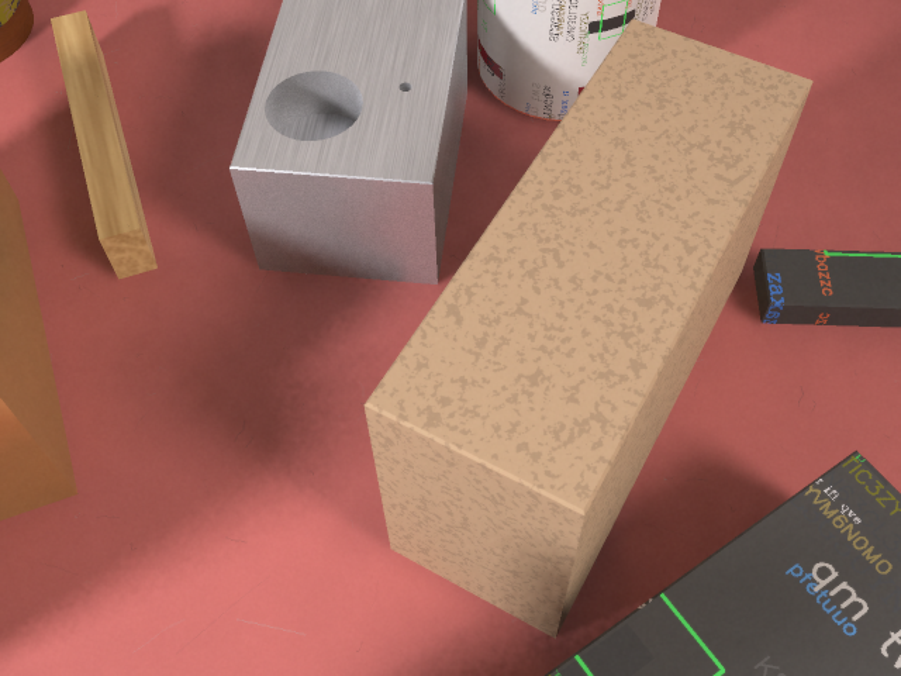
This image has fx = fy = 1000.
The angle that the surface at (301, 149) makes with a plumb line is 90 degrees.
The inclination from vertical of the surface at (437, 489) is 0 degrees.
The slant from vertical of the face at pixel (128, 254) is 0 degrees.
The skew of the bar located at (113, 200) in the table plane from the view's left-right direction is 70 degrees.
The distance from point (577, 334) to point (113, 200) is 0.20 metres.
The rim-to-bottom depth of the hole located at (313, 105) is 0.02 metres.
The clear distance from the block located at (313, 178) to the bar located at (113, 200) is 0.04 metres.
